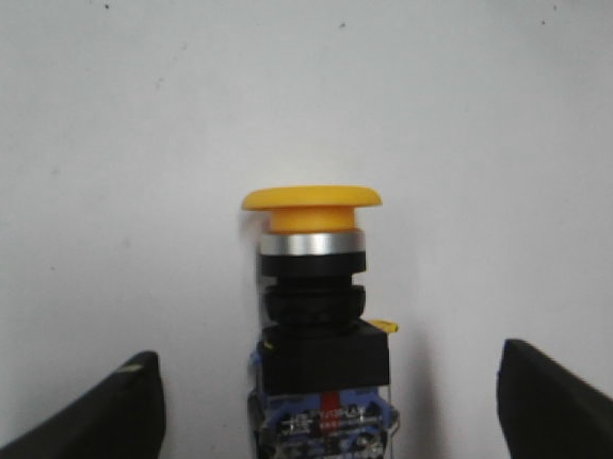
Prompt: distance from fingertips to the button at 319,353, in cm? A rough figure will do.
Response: 1

